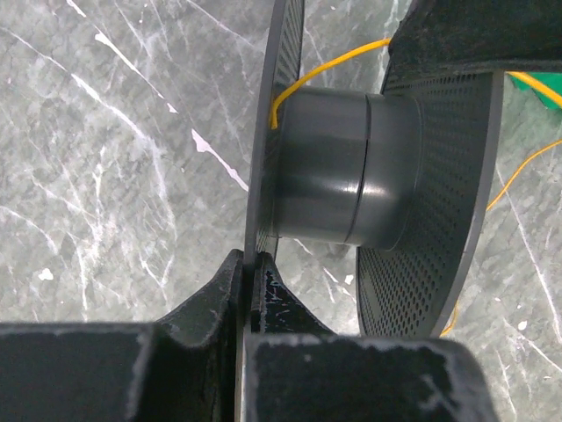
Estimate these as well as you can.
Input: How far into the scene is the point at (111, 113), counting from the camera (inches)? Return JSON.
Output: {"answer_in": 12.3}
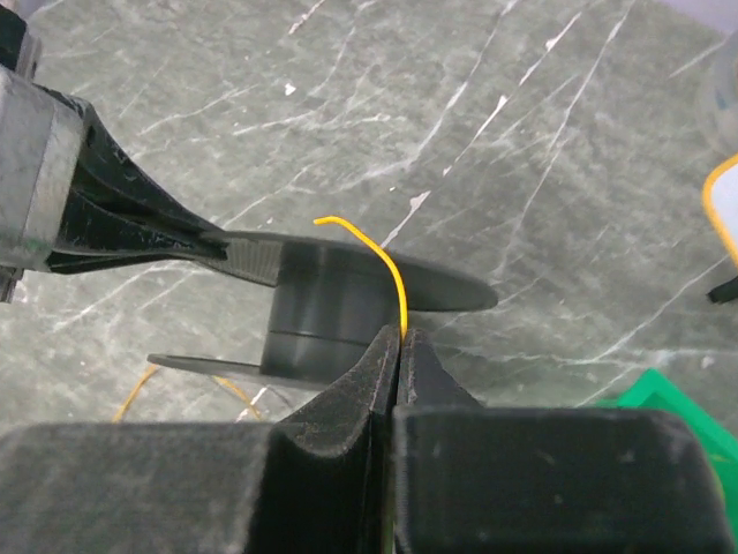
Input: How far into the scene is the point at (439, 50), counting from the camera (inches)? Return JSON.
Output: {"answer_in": 18.5}
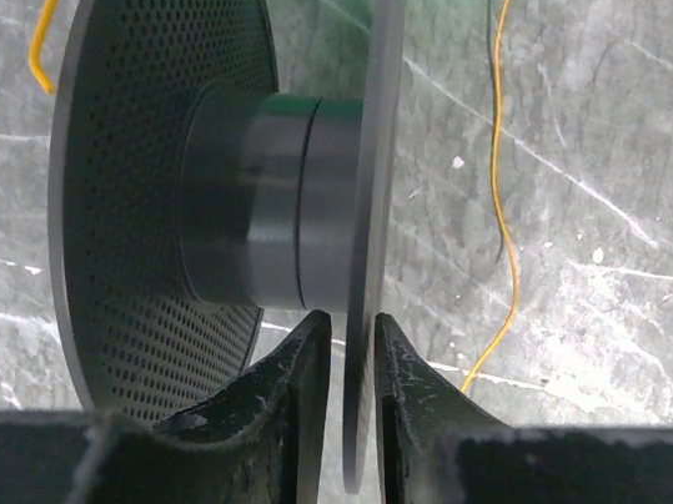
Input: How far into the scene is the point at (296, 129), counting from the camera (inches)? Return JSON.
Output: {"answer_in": 6.7}
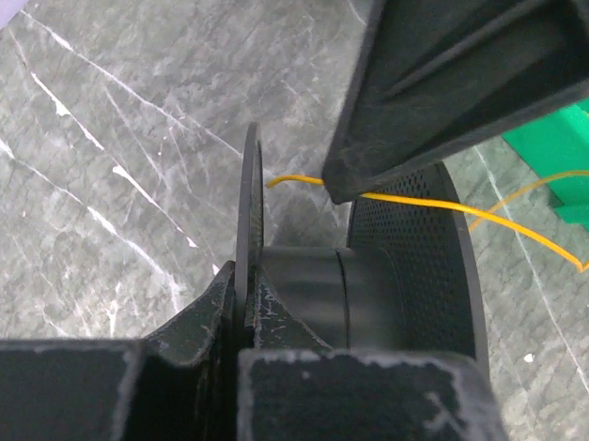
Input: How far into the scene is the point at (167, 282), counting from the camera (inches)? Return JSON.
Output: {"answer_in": 12.2}
